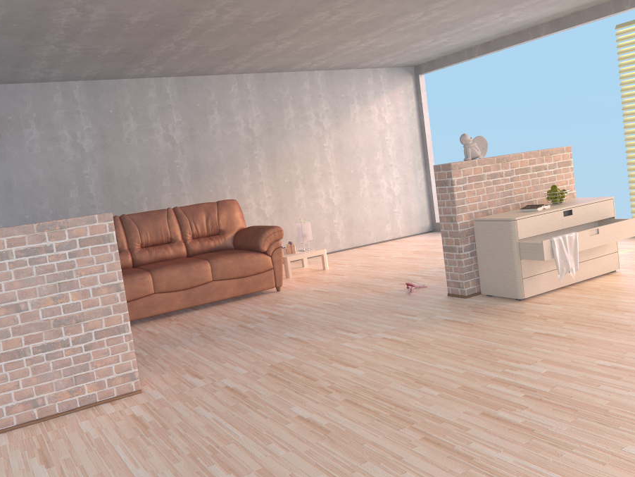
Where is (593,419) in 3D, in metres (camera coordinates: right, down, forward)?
(1.11, 0.73, 2.54)

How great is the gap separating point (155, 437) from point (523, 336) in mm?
2171

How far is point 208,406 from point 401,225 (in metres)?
6.29

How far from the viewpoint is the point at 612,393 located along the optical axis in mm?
2765

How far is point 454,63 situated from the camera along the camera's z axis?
8518 mm

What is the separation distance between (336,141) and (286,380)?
5.50 m

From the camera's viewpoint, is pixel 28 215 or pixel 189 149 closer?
pixel 28 215

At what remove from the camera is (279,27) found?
5.67 m

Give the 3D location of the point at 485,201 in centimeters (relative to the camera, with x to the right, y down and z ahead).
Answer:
(133, -29, 498)

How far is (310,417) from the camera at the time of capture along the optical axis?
2930 mm

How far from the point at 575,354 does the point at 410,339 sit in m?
1.02

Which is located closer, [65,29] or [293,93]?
[65,29]

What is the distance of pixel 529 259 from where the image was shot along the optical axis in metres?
4.47

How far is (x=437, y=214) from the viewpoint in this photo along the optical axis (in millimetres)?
9400

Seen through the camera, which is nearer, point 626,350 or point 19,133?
point 626,350

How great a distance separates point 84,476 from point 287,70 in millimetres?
6279

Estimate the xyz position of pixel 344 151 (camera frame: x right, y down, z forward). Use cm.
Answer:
(37, -120, 864)

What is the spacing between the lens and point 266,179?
804 cm

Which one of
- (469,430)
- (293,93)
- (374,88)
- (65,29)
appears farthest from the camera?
(374,88)

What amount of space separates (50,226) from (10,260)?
0.26 metres

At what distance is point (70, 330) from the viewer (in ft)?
11.2

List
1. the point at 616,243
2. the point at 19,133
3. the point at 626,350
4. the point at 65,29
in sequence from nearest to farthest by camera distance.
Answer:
1. the point at 626,350
2. the point at 65,29
3. the point at 616,243
4. the point at 19,133

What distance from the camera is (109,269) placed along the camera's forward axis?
3507 mm
